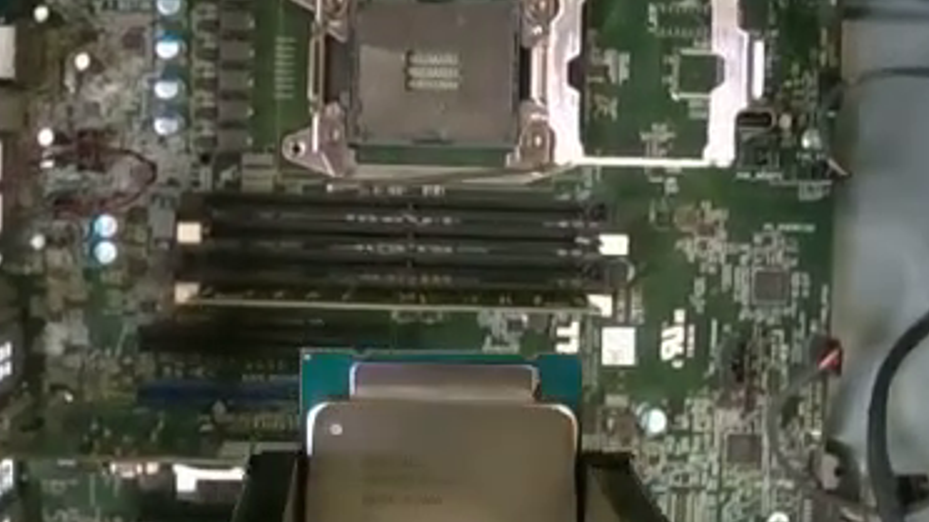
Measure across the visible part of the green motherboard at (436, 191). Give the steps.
Physical size ≈ 28.6 cm
Endpoints: (17, 190), (829, 193)
Size in the image = √((829 - 17)² + (193 - 190)²) = 812 px
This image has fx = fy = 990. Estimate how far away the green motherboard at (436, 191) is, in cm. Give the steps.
Distance = focal length · physical size / size in the image = 990 · 28.6 / 812 = 34.9 cm
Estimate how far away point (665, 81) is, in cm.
34.7
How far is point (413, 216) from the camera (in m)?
0.346
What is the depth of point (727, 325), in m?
0.351
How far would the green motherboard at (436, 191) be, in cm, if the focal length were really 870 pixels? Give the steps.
Distance = focal length · physical size / size in the image = 870 · 28.6 / 812 = 30.6 cm
